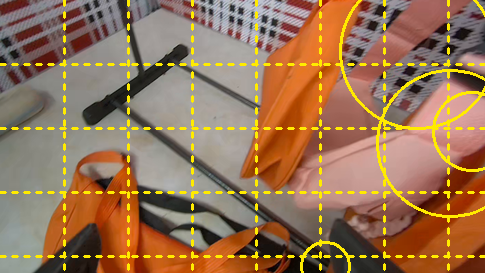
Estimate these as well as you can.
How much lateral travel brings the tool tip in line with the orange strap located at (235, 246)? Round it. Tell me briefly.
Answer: Around 3 cm to the right.
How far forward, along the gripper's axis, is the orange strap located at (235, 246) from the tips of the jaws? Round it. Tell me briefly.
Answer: Looks like 15 cm.
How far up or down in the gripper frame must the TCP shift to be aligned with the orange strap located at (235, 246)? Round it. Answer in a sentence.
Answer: Nudge it 22 cm down.
